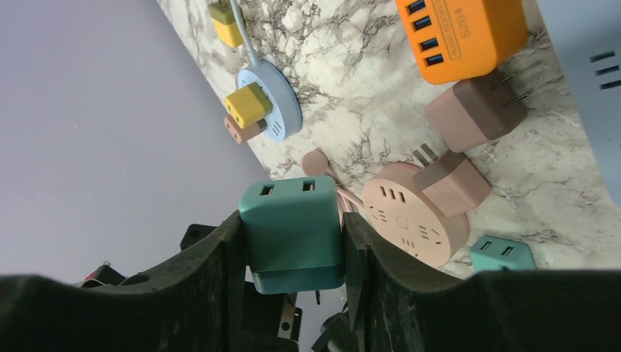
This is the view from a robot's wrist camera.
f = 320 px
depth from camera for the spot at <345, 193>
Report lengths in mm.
432

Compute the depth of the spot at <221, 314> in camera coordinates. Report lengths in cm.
9.1

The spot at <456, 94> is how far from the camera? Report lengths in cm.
19.0

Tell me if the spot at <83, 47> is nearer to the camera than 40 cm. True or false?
false

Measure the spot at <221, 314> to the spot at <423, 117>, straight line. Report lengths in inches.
8.7

